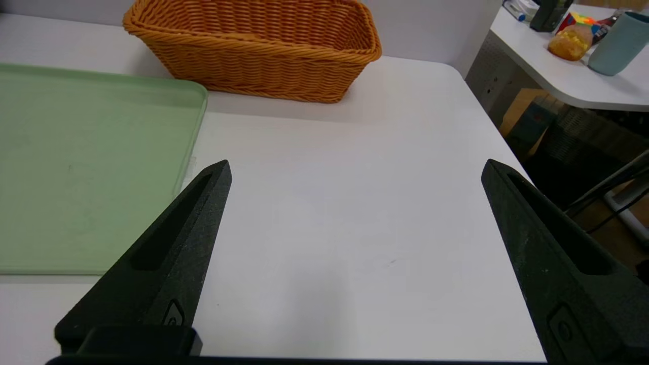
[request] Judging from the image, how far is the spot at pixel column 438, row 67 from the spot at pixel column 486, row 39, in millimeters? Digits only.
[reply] 316
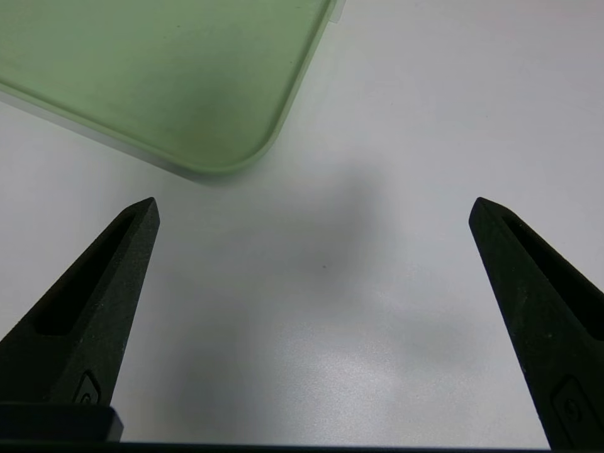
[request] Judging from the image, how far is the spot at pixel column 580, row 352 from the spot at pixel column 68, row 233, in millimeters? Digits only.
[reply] 211
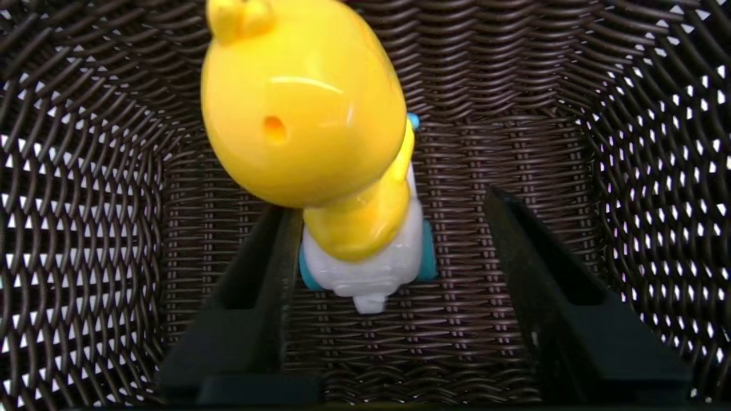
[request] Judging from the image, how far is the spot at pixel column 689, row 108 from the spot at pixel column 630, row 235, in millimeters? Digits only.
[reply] 57
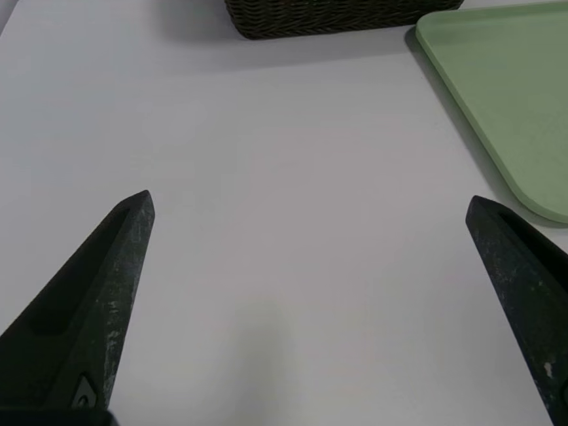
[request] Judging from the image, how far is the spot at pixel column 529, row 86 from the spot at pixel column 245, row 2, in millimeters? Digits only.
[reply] 262
